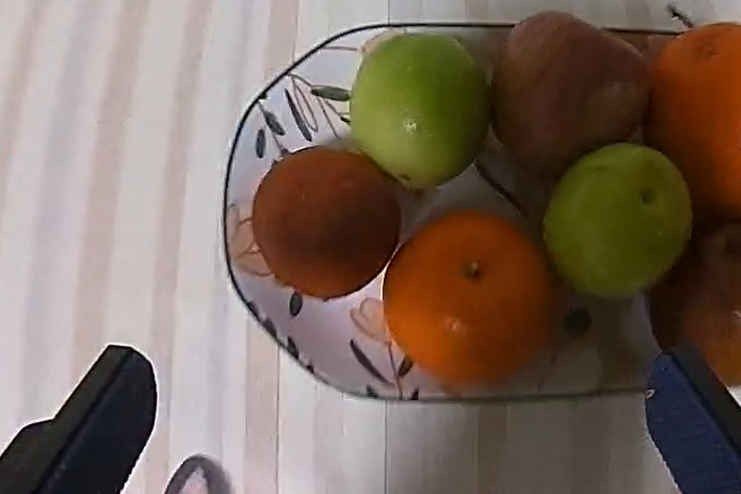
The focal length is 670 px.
Please say whether the brown fruit near (570, 89) is narrow enough for gripper fingers that open to 10 cm. Return a boolean.
=> true
Is the green apple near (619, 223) narrow enough for the robot's fingers, which open to 3 cm? Return a boolean.
=> false
Which 3D move takes the patterned plate near (600, 350) to the brown fruit near (570, 89), stated as camera left/right, up/down and forward/back distances? (Unit: centimeters) Roughly is fine. Use signs: + is left and up and forward.
=> (2, 10, -2)
which way should the green apple move sideways to be horizontally centered in the image? one word please.
=> left
To get the green apple onto the brown fruit near (570, 89), is the required image direction down or up?
=> up
